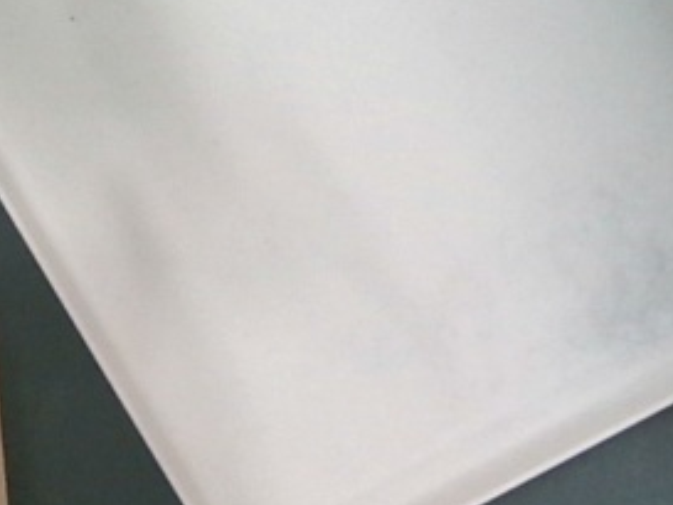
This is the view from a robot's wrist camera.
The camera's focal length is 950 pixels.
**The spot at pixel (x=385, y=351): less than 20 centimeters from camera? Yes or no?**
No

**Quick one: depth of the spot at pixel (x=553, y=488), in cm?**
37.4 centimeters

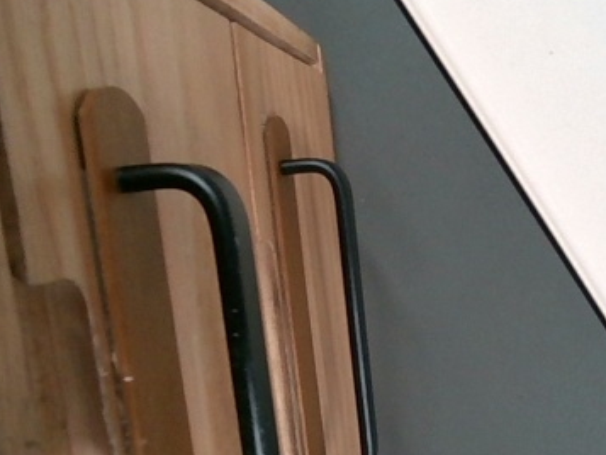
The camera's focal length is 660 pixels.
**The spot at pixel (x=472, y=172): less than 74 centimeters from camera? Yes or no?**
Yes

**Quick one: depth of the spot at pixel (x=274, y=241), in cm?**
30.7 centimeters

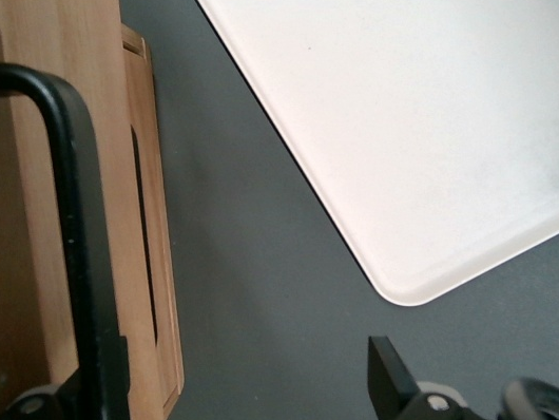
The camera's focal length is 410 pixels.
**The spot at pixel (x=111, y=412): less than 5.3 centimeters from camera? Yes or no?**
No

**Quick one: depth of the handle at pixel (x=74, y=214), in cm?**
10.4 centimeters

